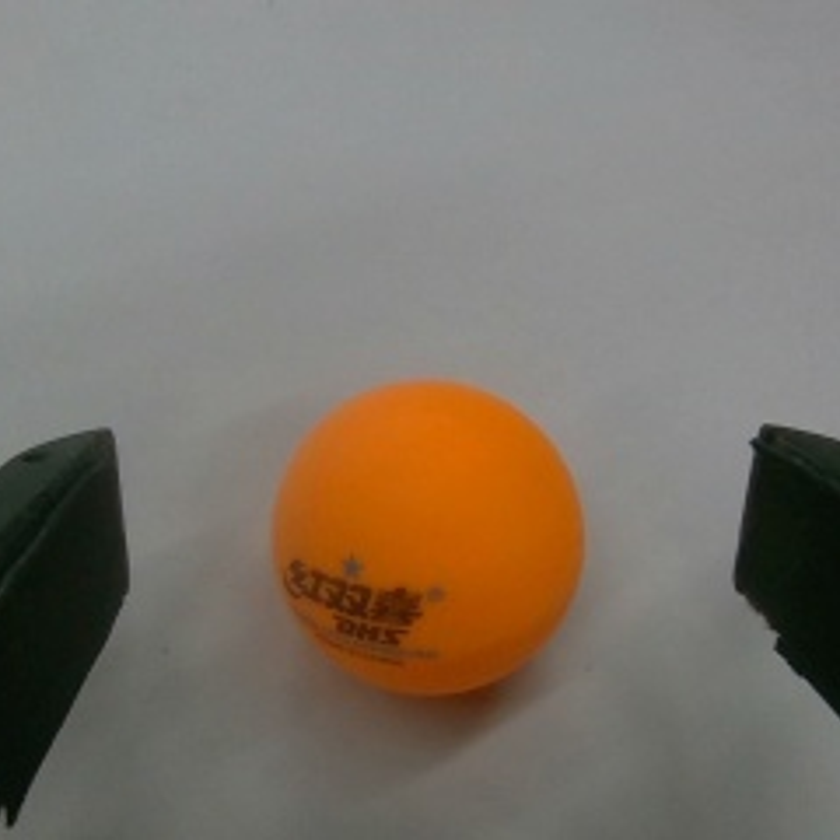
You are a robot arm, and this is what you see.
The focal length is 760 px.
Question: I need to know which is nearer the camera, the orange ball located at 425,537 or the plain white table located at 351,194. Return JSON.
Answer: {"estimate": "orange ball"}

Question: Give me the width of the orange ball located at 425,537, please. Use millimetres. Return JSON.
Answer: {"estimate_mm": 37}

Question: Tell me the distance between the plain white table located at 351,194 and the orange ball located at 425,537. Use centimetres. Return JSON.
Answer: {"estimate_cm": 10.2}

